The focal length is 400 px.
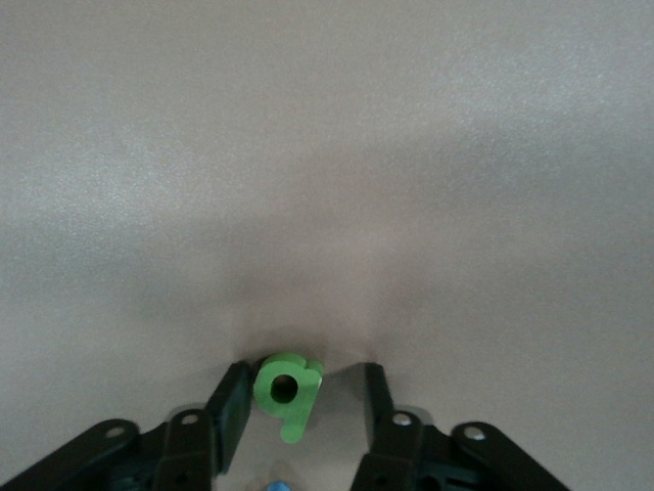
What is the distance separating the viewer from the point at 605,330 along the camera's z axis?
15.1 cm

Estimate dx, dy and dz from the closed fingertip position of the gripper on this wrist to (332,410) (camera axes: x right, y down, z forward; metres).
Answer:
(0.011, 0.002, -0.007)

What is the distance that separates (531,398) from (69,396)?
7.27 inches

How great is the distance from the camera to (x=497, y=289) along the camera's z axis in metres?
0.149

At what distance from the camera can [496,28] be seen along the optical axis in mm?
133

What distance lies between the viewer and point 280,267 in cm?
14.8

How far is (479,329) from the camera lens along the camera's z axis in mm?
151

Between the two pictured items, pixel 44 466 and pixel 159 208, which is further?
pixel 159 208

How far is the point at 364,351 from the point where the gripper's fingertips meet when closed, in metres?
0.035

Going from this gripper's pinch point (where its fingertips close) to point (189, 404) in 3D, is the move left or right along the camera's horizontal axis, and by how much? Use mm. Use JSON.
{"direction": "left", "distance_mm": 46}

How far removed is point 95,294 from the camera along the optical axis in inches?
5.93

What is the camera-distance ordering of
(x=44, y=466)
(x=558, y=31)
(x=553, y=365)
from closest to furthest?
(x=44, y=466) → (x=558, y=31) → (x=553, y=365)

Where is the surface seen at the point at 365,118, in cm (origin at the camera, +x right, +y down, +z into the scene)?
(1.2, -4.6, 13.9)

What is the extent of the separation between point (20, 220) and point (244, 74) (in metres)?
0.099

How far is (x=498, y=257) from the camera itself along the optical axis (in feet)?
0.481

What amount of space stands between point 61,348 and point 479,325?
16.3cm

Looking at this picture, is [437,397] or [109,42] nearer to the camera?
[109,42]

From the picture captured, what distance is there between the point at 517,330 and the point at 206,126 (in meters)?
0.138

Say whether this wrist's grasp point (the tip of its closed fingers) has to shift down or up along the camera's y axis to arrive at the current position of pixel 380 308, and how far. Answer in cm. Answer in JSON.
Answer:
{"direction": "up", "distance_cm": 4.0}

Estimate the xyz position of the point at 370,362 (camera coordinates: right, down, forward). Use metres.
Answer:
(0.016, 0.044, 0.154)

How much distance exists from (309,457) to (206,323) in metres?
0.069

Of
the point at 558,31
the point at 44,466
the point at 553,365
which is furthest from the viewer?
the point at 553,365

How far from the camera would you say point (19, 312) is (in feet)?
0.498

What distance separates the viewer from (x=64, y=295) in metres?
0.151

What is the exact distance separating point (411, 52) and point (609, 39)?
6.7 cm

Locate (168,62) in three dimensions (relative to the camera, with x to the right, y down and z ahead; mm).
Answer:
(-56, -65, 136)
